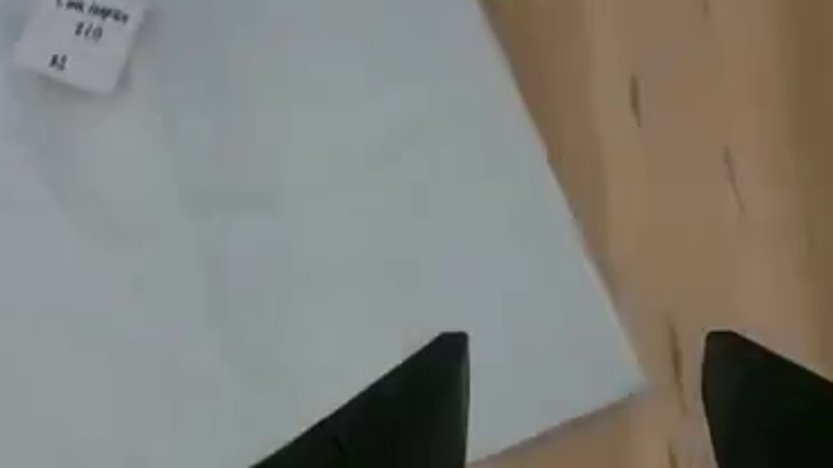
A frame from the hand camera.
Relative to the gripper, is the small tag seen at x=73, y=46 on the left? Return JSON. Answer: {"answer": true}
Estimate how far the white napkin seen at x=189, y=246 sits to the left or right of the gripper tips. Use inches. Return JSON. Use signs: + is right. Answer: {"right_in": -5}
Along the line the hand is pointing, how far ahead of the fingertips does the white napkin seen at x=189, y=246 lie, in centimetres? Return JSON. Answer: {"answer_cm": 14}
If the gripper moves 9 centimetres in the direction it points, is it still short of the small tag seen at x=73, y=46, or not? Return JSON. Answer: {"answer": true}
